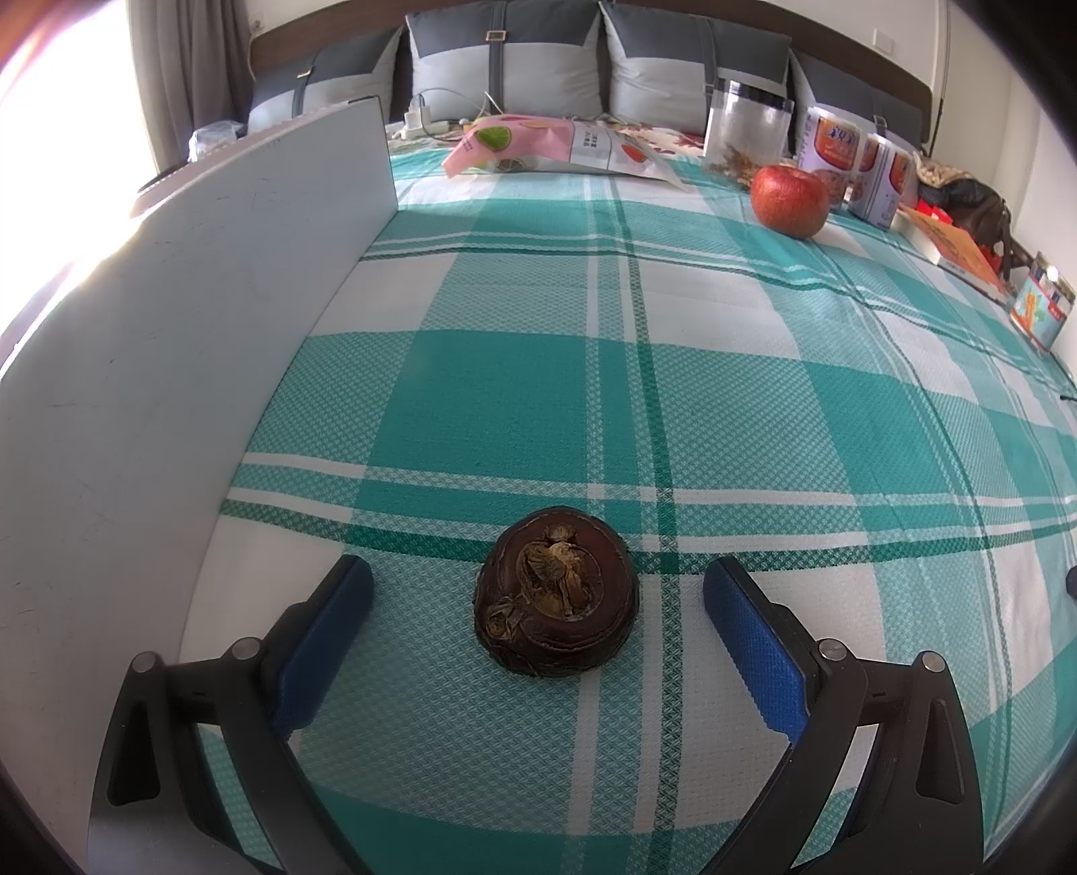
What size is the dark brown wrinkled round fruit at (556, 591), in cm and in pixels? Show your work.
Actual size ≈ 3.8 cm
Edge pixels: (474, 591), (638, 591)
Apparent size = 638 - 474 = 164 px
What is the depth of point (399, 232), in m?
0.242
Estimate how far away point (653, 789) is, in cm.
7.3
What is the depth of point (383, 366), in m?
0.161
